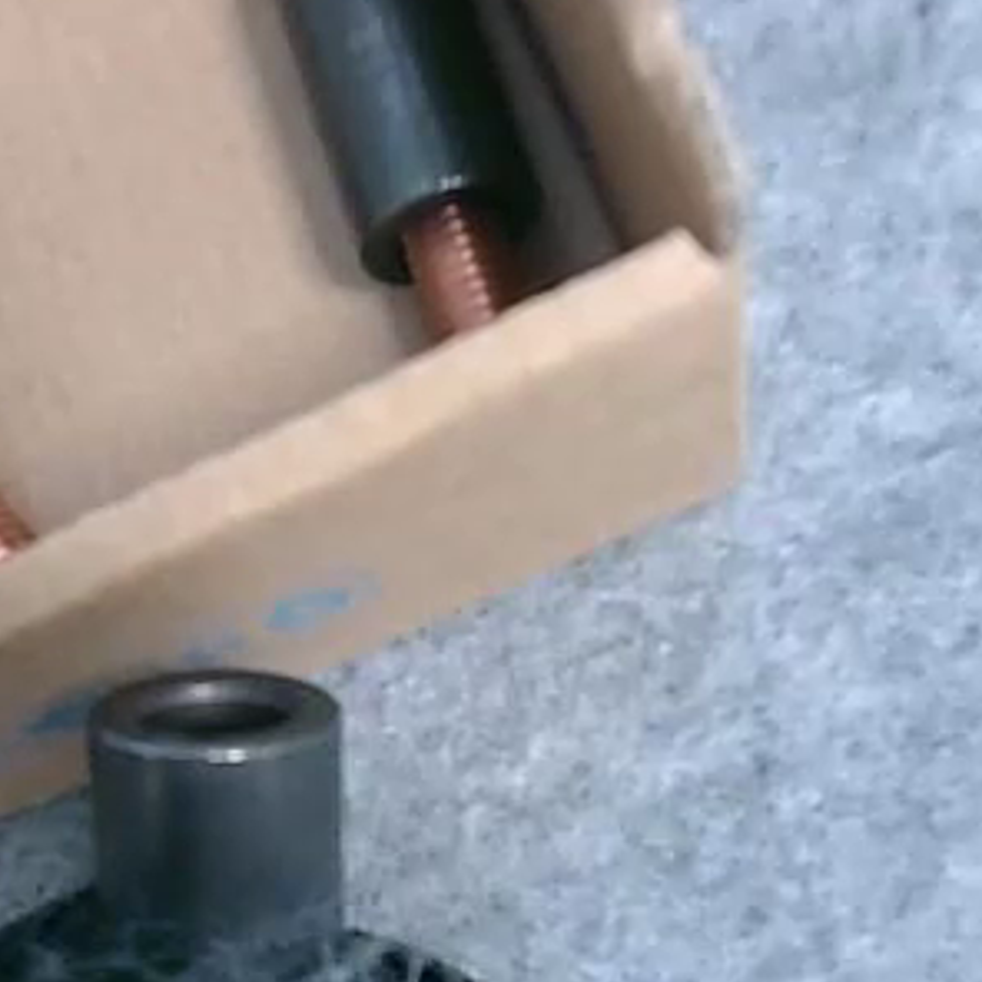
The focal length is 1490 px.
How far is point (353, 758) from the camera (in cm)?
14.8
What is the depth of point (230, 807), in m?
0.106
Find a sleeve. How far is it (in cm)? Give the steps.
Location: (213, 801)
Opposite edges: (210, 670), (223, 938)
Apparent size = √((223 - 210)² + (938 - 670)²) = 268 px
True size ≈ 2.0 cm
Depth = focal length · true size / apparent size = 1490 · 2.0 / 268 = 11.1 cm
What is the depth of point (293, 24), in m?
0.146
